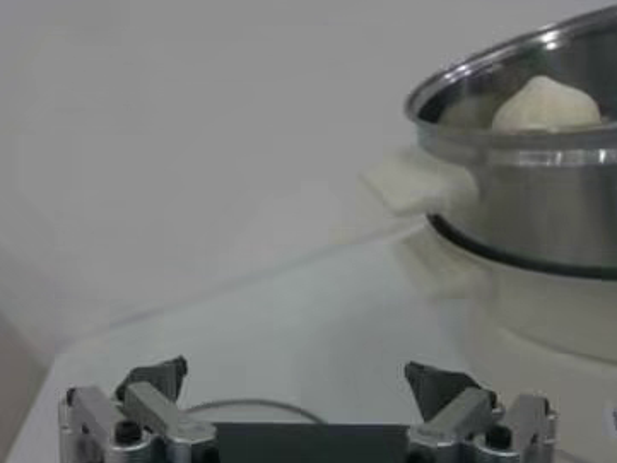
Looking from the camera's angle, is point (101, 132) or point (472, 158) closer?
point (472, 158)

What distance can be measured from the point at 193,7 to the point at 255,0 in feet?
0.211

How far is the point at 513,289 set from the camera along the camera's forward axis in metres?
0.321

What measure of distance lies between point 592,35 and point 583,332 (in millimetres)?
264

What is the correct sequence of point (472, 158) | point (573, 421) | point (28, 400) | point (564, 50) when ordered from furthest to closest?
1. point (28, 400)
2. point (564, 50)
3. point (573, 421)
4. point (472, 158)

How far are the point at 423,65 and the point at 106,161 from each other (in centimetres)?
36.8

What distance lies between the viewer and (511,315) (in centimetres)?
33.8

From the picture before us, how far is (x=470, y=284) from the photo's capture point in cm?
33.6

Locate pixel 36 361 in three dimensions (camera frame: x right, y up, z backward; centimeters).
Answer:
(-34.8, -16.6, -69.7)

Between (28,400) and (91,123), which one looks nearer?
(91,123)

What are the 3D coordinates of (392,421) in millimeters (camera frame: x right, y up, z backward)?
(63, -143, -429)

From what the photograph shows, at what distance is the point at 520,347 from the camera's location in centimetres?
34.6

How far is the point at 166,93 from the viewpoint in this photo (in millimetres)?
607

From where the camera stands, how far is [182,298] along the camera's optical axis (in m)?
0.688

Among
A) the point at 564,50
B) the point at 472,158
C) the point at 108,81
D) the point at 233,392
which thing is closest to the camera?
the point at 472,158

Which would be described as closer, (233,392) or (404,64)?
(233,392)

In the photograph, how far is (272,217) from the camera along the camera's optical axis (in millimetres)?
667

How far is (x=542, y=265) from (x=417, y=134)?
11.2 centimetres

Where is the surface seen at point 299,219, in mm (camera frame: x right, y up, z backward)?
(-11, 14, -671)

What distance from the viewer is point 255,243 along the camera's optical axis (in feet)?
2.214

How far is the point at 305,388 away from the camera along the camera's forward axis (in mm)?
486

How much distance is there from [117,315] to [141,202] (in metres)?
0.151

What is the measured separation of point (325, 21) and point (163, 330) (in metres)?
0.386
